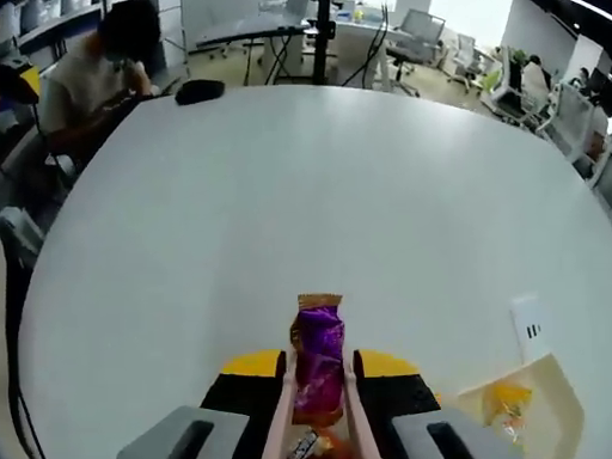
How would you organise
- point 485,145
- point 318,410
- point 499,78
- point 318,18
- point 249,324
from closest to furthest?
point 318,410 < point 249,324 < point 485,145 < point 318,18 < point 499,78

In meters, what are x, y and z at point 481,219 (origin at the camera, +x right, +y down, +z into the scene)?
(0.213, -0.013, 0.255)

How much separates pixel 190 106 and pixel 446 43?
460.0cm

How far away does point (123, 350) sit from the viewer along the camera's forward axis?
15.3 cm

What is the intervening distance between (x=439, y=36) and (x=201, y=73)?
275.1 cm

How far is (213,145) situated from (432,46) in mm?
2388

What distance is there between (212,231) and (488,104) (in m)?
3.882

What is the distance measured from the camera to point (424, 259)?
219 mm

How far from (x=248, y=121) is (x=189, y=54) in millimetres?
4458

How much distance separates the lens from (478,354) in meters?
0.162

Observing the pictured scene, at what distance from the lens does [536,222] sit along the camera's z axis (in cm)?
26.0

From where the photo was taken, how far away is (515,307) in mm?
185

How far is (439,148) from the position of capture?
33.7cm

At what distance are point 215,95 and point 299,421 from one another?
1.603 ft

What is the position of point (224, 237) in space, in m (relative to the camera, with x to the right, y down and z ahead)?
(-0.076, 0.007, 0.226)

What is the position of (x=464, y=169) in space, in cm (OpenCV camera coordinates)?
(23.1, -9.0, 31.2)

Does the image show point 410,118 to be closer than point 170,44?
Yes

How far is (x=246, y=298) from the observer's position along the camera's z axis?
7.58 inches

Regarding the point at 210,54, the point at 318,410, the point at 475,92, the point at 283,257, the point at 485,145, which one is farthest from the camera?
the point at 210,54

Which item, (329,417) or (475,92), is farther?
(475,92)

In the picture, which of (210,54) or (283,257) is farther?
(210,54)

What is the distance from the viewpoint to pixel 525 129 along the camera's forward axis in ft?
4.539

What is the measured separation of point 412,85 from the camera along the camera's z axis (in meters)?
2.545
